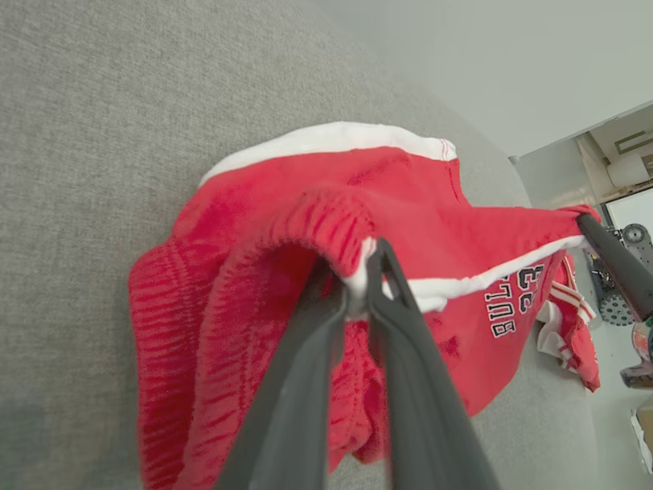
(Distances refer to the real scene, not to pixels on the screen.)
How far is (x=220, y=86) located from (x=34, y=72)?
0.260 ft

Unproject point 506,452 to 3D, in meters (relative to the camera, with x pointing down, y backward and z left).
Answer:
(0.161, -0.299, -0.139)

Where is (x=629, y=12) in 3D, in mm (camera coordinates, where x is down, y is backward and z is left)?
(-423, -647, -551)

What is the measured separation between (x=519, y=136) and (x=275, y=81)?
38.09 inches

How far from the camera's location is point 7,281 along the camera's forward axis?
0.376 ft

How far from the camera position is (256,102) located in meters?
0.208

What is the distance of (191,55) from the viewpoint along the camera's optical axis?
18.7 cm

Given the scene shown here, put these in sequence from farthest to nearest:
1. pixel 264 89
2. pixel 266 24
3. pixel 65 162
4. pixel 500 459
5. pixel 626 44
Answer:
pixel 626 44 > pixel 500 459 > pixel 266 24 > pixel 264 89 > pixel 65 162

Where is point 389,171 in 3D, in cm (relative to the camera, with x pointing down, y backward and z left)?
(-4.9, -25.4, -4.2)

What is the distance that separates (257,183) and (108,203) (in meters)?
0.060

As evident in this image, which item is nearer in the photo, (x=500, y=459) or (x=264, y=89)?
(x=264, y=89)

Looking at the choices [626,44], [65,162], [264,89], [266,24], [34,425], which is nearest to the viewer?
[34,425]

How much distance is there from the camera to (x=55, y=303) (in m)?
0.121

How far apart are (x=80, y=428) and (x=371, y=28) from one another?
0.701m

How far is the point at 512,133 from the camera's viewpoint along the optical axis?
3.231 ft

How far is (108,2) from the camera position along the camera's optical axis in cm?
16.4

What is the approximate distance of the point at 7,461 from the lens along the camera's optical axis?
0.104m

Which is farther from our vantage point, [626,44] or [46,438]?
[626,44]

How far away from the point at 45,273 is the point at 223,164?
81 millimetres

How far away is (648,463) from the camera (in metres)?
2.010

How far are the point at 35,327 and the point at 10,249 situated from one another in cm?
2.4

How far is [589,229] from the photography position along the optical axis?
271 millimetres

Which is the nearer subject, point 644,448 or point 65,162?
point 65,162
